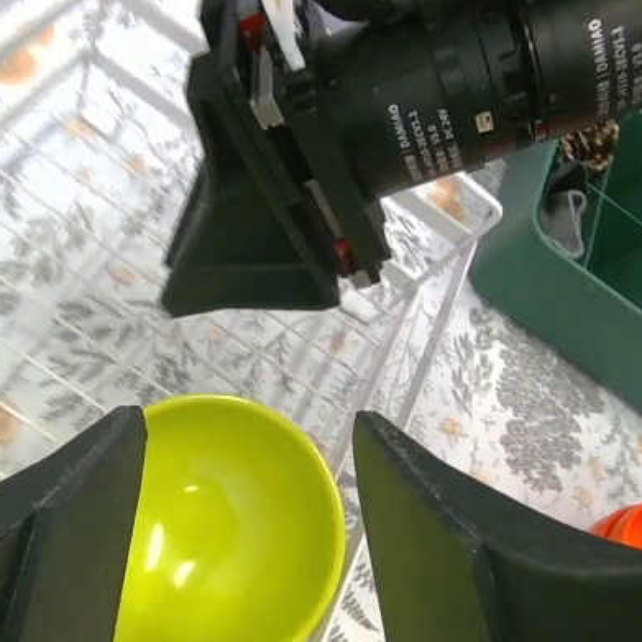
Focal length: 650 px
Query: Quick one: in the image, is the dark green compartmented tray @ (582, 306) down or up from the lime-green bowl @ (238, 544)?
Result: Up
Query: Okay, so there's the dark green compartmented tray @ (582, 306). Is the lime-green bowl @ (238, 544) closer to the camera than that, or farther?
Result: Closer
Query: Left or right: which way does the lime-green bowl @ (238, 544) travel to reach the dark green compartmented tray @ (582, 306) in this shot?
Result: Right
